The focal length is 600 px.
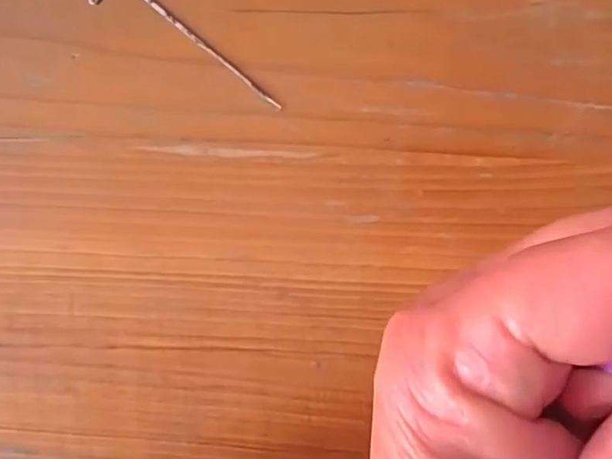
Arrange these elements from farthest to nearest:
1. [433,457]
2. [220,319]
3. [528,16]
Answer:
[220,319]
[528,16]
[433,457]

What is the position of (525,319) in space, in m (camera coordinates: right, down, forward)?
(0.038, 0.015, 0.102)

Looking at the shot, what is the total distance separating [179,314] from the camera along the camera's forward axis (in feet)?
0.713

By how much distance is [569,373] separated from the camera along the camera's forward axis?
0.118 m

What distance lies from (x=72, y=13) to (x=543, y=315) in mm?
191

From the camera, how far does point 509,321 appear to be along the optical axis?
10.4 centimetres

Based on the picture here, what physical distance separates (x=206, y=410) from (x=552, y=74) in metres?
0.165

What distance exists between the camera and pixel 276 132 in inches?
8.01

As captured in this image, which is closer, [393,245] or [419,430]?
[419,430]

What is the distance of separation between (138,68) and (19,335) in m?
0.106

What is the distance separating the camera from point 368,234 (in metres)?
0.202

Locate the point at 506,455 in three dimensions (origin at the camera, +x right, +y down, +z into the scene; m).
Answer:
(0.035, 0.040, 0.107)

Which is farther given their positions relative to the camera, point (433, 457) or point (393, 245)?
point (393, 245)

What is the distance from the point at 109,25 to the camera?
21.3cm

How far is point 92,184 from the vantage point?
219 mm

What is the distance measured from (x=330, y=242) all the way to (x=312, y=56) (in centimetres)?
6.3

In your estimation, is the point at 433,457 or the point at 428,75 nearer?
the point at 433,457

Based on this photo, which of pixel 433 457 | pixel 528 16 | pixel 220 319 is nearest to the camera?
pixel 433 457

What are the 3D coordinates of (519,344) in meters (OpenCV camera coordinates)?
(0.037, 0.020, 0.103)

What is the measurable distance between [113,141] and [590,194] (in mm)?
163

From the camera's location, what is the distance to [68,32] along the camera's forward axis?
0.217m

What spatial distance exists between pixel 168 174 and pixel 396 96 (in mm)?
83

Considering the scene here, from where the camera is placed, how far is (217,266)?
0.699 feet
